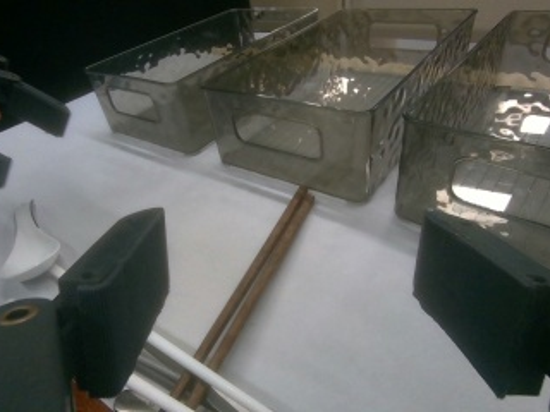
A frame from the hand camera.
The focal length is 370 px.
Distance from the spot at 184,308 to the brown chopsticks at 263,265? Answer: 0.056 m
Distance from the spot at 354,275 to the spot at 310,328? Answer: 0.047 m
Distance from the spot at 425,148 to the spot at 542,69? Answer: 0.264 m
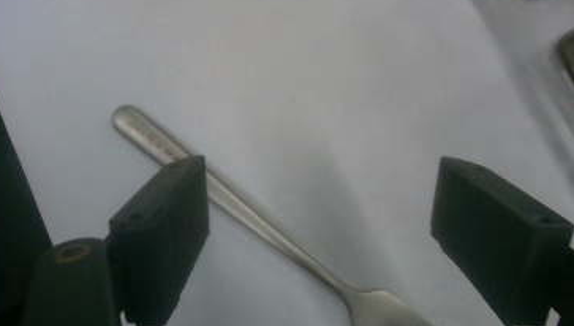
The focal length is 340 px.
Distance from the fork at 269,228 to the spot at 147,90? Answer: 0.084 m
Distance from the spot at 212,125 to the white counter at 310,59? Answer: 0.055 m
Distance from the spot at 381,225 to the spot at 288,157? Answer: 0.051 m
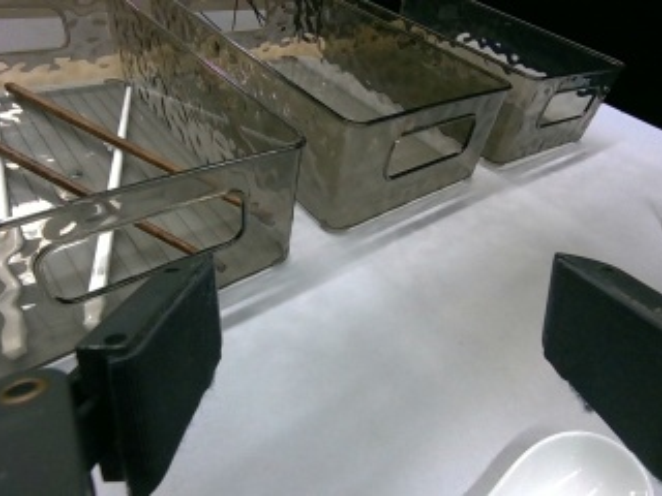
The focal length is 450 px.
Distance from the spot at 92,189 to the spot at 623,180? Answer: 0.426 m
Distance from the spot at 253,149 to the spot at 609,118? Answer: 0.449 m
Distance from the spot at 632,300 to the spot at 282,166? Answer: 0.159 m
